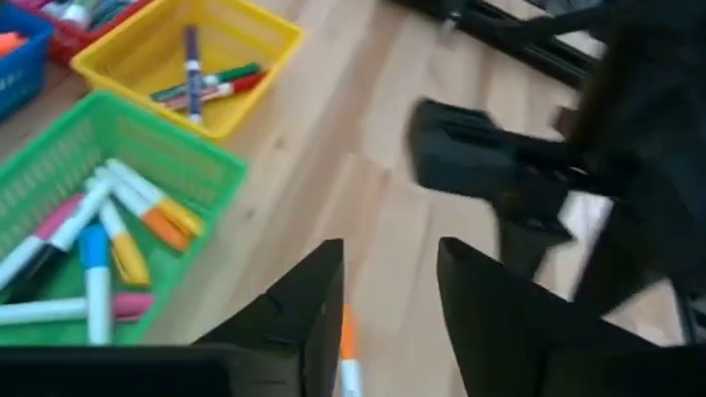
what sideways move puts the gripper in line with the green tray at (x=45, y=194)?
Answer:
It comes to 202mm left.
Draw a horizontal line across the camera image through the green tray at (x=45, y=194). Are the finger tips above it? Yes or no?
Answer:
No.
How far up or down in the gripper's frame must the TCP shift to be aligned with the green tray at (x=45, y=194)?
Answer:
It's 41mm down.
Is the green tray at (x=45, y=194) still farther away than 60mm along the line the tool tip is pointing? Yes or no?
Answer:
Yes
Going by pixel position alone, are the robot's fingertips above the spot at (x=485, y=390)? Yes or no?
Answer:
Yes.
